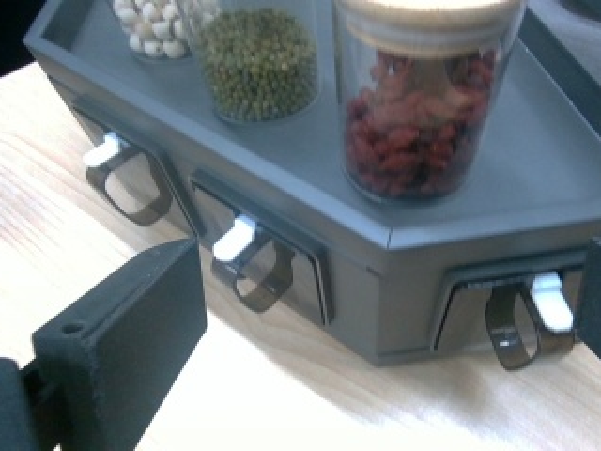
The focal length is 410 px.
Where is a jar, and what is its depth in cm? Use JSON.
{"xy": [423, 53], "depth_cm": 12.0}
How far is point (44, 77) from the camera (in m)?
0.44
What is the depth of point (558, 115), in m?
0.21
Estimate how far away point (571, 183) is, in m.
0.18
